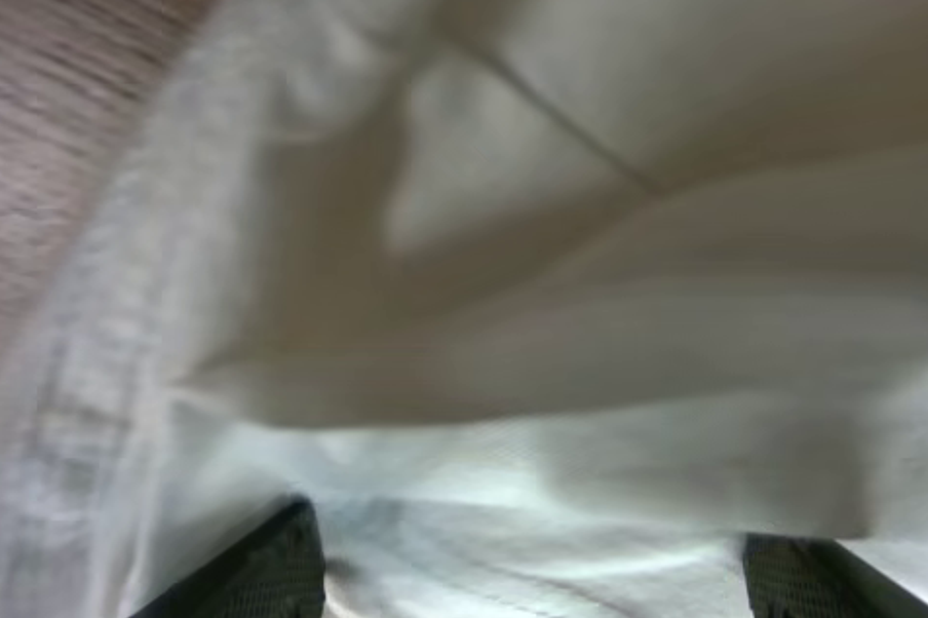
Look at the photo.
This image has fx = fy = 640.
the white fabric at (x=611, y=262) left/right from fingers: 10 millimetres right
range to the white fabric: 76 millimetres
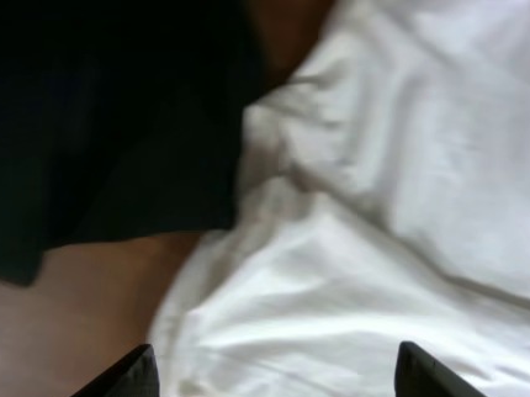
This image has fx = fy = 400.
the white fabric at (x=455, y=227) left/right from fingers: 107 millimetres right
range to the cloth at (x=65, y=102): 218 millimetres
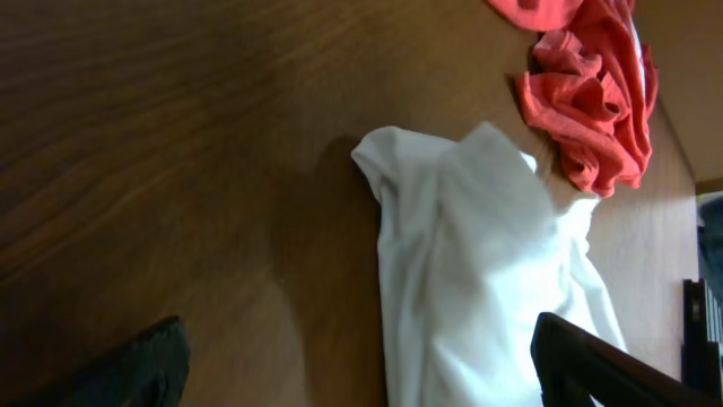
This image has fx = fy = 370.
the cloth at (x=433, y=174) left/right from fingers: 33 millimetres right
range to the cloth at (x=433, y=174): 170 millimetres
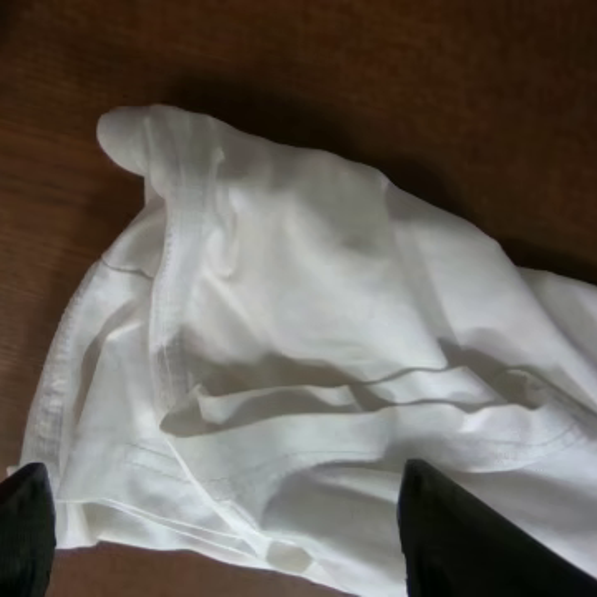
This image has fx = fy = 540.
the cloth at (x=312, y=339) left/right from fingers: 28 millimetres right
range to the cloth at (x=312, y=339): 179 millimetres
